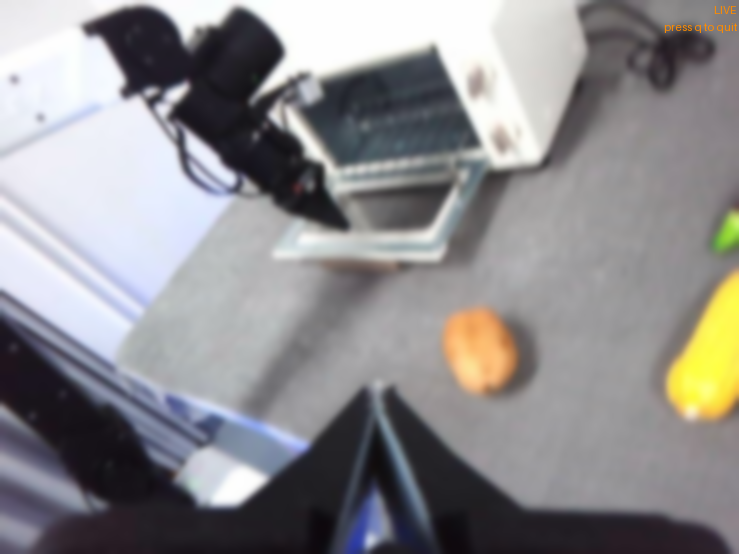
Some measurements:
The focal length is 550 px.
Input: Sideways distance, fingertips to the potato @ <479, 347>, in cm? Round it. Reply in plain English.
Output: The left/right displacement of the potato @ <479, 347> relative to the tool tip is 9 centimeters right.
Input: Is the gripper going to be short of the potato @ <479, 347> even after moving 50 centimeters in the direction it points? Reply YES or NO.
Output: NO
